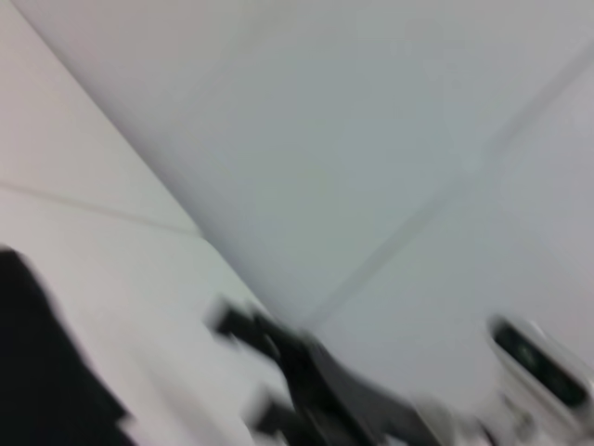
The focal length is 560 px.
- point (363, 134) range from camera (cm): 79.3
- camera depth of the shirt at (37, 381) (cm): 32.0
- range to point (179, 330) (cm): 52.5
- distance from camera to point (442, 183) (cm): 77.5
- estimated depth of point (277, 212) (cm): 81.9
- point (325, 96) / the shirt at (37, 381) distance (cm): 58.4
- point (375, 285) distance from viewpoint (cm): 79.5
